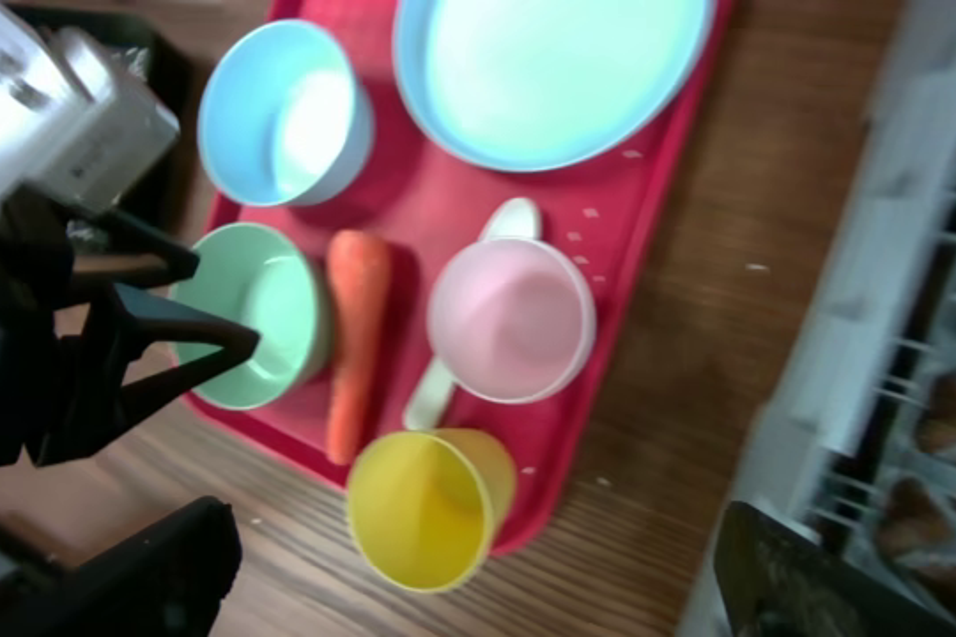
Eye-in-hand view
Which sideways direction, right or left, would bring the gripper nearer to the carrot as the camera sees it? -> left
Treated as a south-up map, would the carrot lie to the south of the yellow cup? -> yes
